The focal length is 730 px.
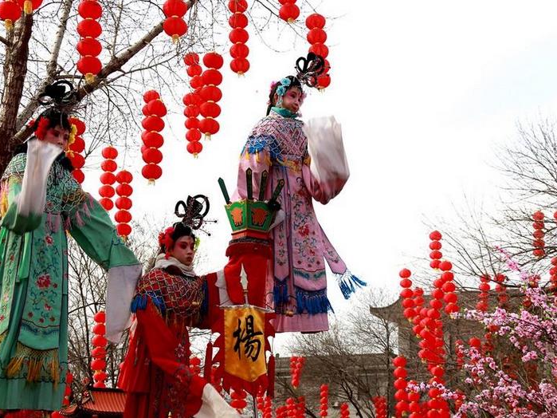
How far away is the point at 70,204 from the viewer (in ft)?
14.5

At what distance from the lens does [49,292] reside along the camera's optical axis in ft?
13.5

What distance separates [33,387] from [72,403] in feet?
15.3

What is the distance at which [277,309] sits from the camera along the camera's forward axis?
4.77 m

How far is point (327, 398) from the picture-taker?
26.7 meters

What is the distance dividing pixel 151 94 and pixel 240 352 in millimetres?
3367

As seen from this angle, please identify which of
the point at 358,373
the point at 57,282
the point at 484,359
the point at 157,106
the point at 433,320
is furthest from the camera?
the point at 358,373

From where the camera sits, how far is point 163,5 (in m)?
6.04

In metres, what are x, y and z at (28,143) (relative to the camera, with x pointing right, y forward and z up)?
(-1.42, 4.12, 0.37)

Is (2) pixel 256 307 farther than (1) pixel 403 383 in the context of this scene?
No

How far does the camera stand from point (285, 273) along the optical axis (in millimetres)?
4832

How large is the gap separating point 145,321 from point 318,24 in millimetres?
3575

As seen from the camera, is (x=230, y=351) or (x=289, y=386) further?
(x=289, y=386)

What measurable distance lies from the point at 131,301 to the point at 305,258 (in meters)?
1.19

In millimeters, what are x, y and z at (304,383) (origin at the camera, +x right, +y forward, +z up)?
(986, 27250, -6528)

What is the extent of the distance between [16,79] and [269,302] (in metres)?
3.38

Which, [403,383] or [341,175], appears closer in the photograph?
[341,175]

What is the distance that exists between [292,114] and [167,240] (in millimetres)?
1265

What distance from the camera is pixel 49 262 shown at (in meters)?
4.18

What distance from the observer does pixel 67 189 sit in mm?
4418

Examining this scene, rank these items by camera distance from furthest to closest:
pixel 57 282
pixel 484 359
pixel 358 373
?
1. pixel 358 373
2. pixel 484 359
3. pixel 57 282

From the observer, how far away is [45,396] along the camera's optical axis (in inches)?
154

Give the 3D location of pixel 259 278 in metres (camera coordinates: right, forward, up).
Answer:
(-0.12, 4.59, -0.44)
